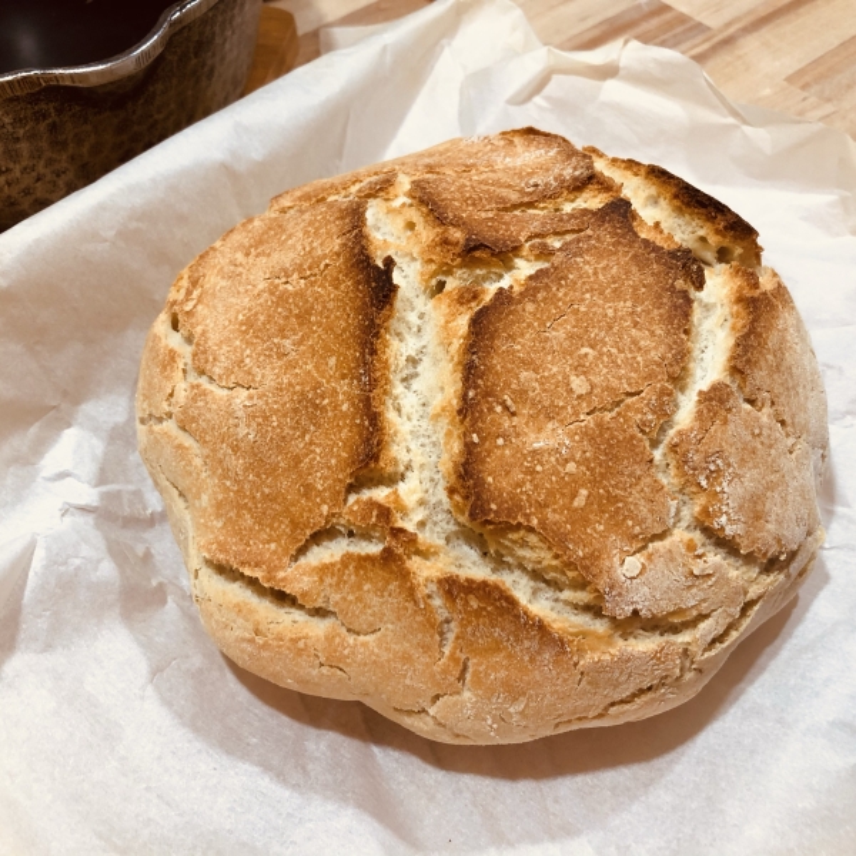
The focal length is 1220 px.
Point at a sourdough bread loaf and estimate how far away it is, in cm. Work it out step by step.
Pixel: (485, 437)
Edge pixels: (143, 425), (822, 448)
Apparent size = sqrt((822 - 143)^2 + (448 - 425)^2) = 679 px
Real size ≈ 22.0 cm
Distance from the camera = focal length * real size / apparent size = 1220 * 22.0 / 679 = 39.5 cm
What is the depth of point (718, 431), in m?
0.38
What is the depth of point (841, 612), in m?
0.44
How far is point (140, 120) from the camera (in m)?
0.49
